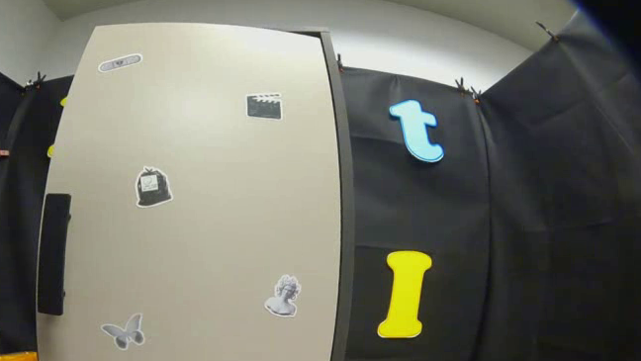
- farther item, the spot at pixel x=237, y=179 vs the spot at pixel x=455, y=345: the spot at pixel x=455, y=345
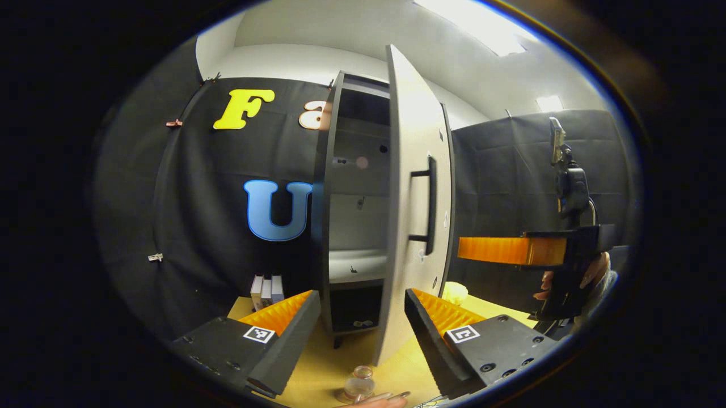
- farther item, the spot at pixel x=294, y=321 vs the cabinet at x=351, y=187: the cabinet at x=351, y=187
